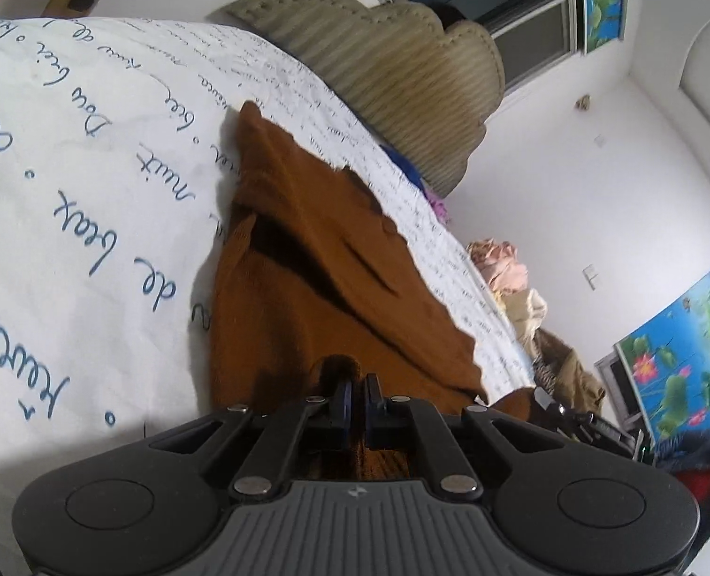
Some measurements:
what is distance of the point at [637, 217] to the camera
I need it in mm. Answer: 1942mm
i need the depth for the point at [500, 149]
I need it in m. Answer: 2.301m
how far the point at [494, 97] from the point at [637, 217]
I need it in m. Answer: 1.430m
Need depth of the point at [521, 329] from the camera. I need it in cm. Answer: 119.0cm
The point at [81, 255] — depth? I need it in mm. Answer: 104mm
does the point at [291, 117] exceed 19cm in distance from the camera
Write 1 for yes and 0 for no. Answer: 1
